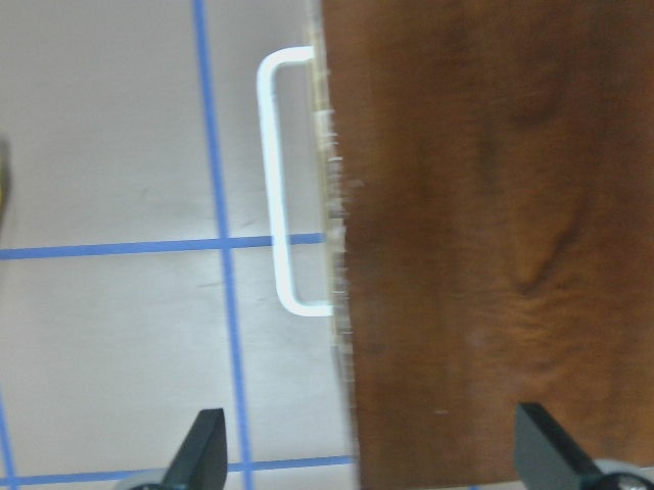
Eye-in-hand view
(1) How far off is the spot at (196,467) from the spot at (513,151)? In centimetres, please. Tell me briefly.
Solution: 21.7 centimetres or so.
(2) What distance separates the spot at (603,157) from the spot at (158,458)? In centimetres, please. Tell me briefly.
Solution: approx 47.1 centimetres
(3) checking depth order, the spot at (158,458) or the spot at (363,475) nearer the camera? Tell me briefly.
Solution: The spot at (363,475), by the look of it.
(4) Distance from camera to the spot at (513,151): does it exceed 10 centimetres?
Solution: yes
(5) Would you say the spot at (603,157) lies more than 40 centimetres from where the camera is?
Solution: no
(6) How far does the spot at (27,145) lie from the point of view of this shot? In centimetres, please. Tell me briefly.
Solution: About 41.6 centimetres.
